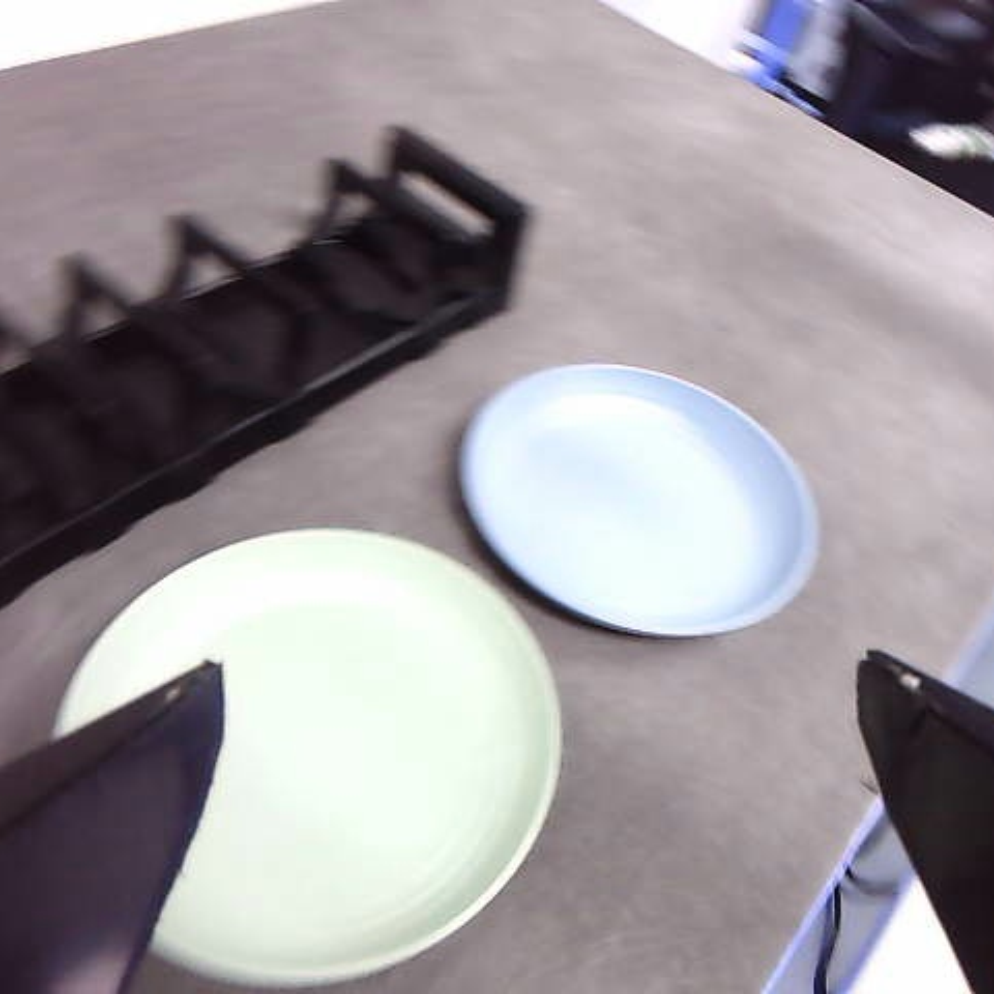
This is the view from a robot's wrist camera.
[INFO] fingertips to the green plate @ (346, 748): 3.4 in left, 6.8 in down, 9.1 in forward
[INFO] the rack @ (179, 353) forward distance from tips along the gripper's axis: 13.0 in
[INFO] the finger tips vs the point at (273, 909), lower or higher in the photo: higher
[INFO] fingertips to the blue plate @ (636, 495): 16.6 in
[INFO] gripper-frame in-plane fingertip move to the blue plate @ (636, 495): 2.1 in right, 4.7 in down
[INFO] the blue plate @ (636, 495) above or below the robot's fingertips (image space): above
